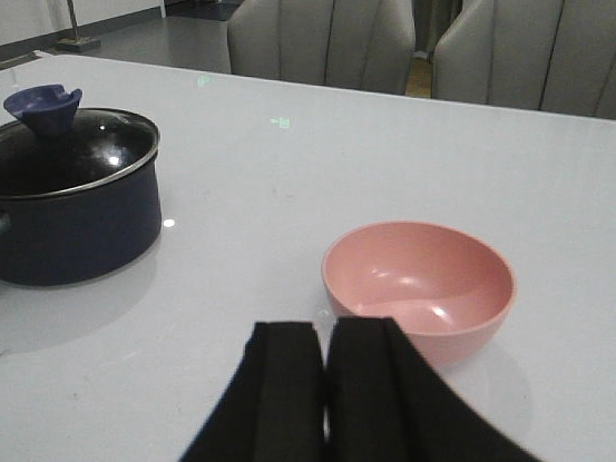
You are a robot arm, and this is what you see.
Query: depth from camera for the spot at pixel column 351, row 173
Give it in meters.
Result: Depth: 0.657 meters.
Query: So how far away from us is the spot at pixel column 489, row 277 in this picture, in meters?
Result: I'd estimate 0.411 meters.
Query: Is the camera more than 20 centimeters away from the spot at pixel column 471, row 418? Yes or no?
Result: No.
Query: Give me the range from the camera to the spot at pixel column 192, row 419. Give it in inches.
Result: 13.9 inches or so.
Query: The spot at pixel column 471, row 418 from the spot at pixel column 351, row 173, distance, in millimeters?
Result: I get 583 millimeters.
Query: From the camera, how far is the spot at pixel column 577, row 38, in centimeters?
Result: It's about 116.9 centimeters away.
